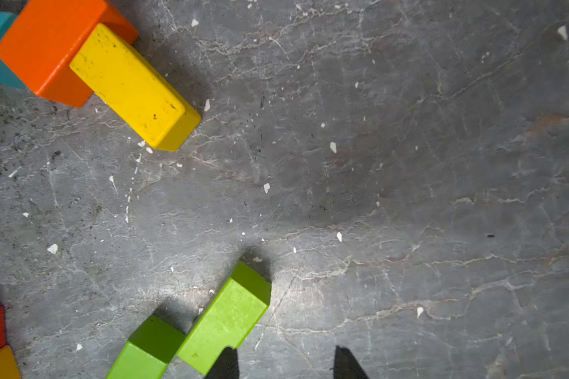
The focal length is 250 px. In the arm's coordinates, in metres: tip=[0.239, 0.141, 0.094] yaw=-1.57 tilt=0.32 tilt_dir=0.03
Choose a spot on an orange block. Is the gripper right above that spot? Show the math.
Orange block: pixel (61, 14)
Going straight down, the gripper lands at: (293, 272)
Gap right in the image: about -0.119 m
Gap up in the image: about 0.138 m
Image right, in the arm's axes = (cos(yaw), sin(yaw)) = (cos(-1.57), sin(-1.57)) = (0.001, -1.000)
Image up, in the arm's axes = (-sin(yaw), cos(yaw)) = (1.000, 0.001)
Move = gap right * image right + gap up * image up = -0.119 * (0.001, -1.000) + 0.138 * (1.000, 0.001) = (0.138, 0.119) m
Target = tip + move = (0.239, 0.141) + (0.138, 0.119) = (0.377, 0.260) m
Distance to move = sqrt(0.138^2 + 0.119^2) = 0.182 m
Lined up (within 0.02 m)? 0.182 >= 0.02, so no
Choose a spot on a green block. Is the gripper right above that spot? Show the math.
Green block: pixel (155, 341)
Going straight down, the gripper lands at: (293, 272)
Gap right in the image: about -0.090 m
Gap up in the image: about -0.038 m
Image right, in the arm's axes = (cos(yaw), sin(yaw)) = (cos(-1.57), sin(-1.57)) = (0.001, -1.000)
Image up, in the arm's axes = (-sin(yaw), cos(yaw)) = (1.000, 0.001)
Move = gap right * image right + gap up * image up = -0.090 * (0.001, -1.000) + (-0.038) * (1.000, 0.001) = (-0.038, 0.090) m
Target = tip + move = (0.239, 0.141) + (-0.038, 0.090) = (0.201, 0.231) m
Distance to move = sqrt((-0.038)^2 + 0.090^2) = 0.098 m
Lined up (within 0.02 m)? 0.098 >= 0.02, so no
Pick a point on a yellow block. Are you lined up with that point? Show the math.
Yellow block: pixel (109, 66)
Going straight down, the gripper lands at: (293, 272)
Gap right in the image: about -0.098 m
Gap up in the image: about 0.116 m
Image right, in the arm's axes = (cos(yaw), sin(yaw)) = (cos(-1.57), sin(-1.57)) = (0.001, -1.000)
Image up, in the arm's axes = (-sin(yaw), cos(yaw)) = (1.000, 0.001)
Move = gap right * image right + gap up * image up = -0.098 * (0.001, -1.000) + 0.116 * (1.000, 0.001) = (0.116, 0.098) m
Target = tip + move = (0.239, 0.141) + (0.116, 0.098) = (0.355, 0.239) m
Distance to move = sqrt(0.116^2 + 0.098^2) = 0.152 m
Lined up (within 0.02 m)? 0.152 >= 0.02, so no
